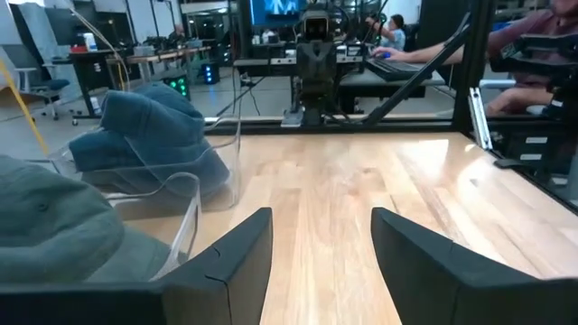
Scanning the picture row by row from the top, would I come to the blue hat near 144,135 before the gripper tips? Yes.
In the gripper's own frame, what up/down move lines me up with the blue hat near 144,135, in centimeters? Down 4.0 centimeters.
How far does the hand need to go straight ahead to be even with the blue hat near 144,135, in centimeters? Approximately 28.3 centimeters.
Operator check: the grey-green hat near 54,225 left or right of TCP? Left.
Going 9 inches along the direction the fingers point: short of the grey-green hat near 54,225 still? No.
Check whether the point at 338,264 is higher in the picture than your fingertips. No.
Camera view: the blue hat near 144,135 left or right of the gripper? Left.
